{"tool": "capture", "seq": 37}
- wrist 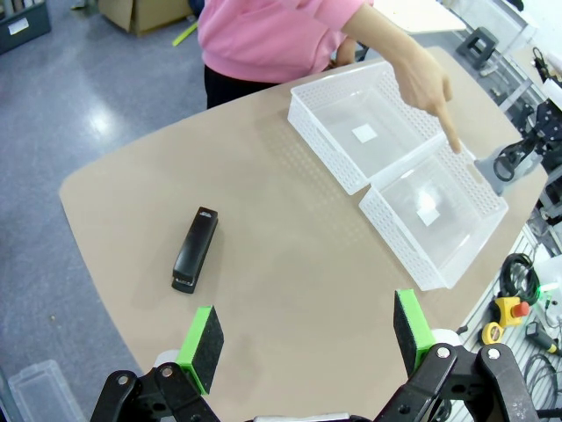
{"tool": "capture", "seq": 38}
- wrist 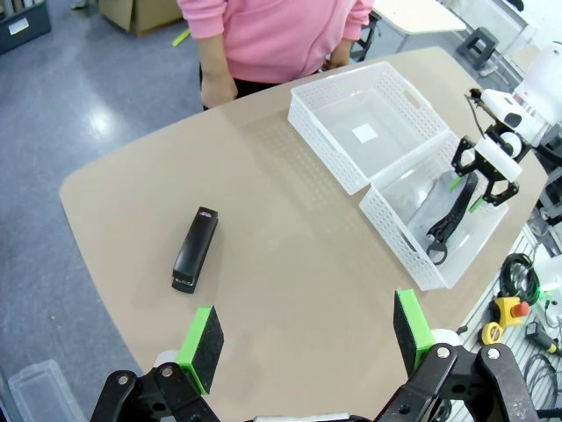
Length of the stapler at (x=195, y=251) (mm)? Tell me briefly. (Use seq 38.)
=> Probably 120 mm.
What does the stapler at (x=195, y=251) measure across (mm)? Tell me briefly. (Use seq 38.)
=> Maybe 32 mm.
